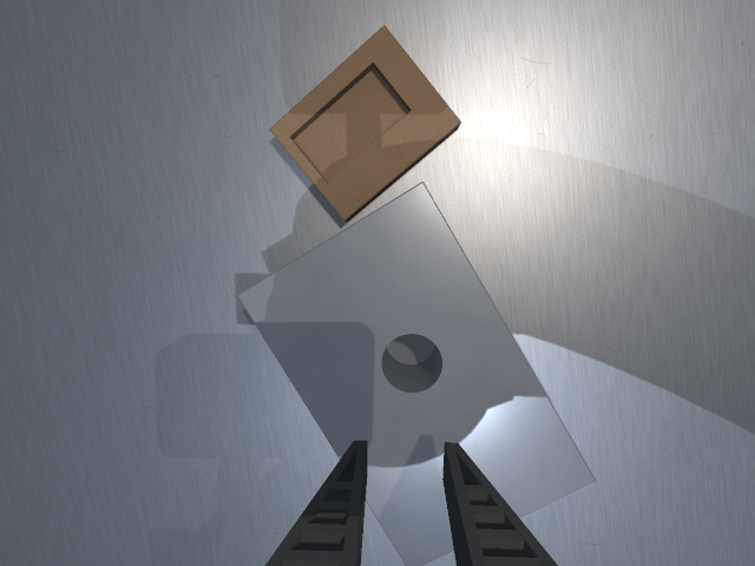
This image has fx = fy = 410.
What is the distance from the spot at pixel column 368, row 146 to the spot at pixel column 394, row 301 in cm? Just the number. 8
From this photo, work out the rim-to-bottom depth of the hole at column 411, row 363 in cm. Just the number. 4
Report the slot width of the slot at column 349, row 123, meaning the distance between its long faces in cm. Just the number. 3
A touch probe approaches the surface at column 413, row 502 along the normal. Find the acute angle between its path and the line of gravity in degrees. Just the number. 0
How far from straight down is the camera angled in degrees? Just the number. 8
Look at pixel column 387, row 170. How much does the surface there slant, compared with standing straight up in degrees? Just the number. 90
